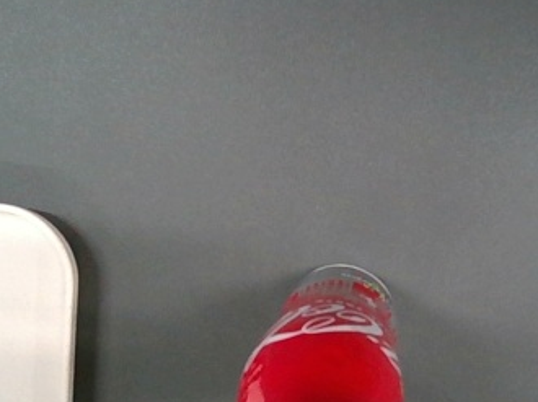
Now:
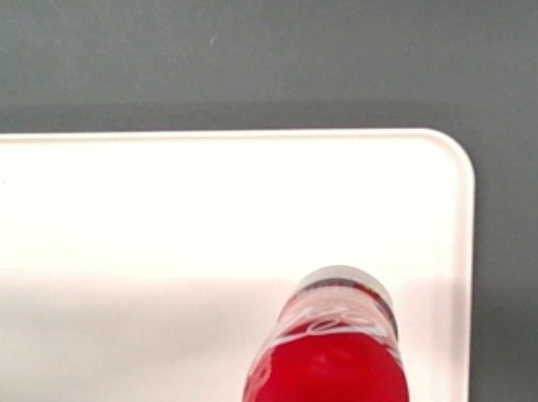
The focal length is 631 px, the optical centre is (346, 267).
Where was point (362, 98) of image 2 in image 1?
out of view
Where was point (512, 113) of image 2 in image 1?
[151, 200]
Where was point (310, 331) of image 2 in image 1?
moved
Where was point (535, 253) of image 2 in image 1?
[175, 394]
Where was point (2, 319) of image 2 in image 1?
out of view
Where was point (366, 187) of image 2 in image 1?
out of view
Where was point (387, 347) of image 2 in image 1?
moved
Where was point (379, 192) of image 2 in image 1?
out of view
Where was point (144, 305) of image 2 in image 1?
out of view
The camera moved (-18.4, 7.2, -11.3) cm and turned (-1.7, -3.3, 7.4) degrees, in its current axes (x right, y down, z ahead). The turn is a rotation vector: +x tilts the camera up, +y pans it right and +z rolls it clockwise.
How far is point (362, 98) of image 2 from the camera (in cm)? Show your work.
In image 1: out of view, so can't triangulate
Depth by eye ≈ 40.8 cm
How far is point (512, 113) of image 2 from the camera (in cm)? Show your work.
In image 1: (151, 200)
Lens distortion: small
Without the rotation = (151, 200) rotated by (1.7, 3.3, -7.4) degrees = (181, 205)
Disparity in x = 181 − 512 = -331 px
Pixels from centre = 181 − 346 = -165 px
Depth = (focal length × move right − pixels from centre × move ahead) ÷ disparity = (631 × (-18.4) − (-165) × (-11.3)) ÷ (-331) = (-11610.4 − 1864.5) ÷ (-331) = -13474.9 ÷ (-331) = 40.7 cm
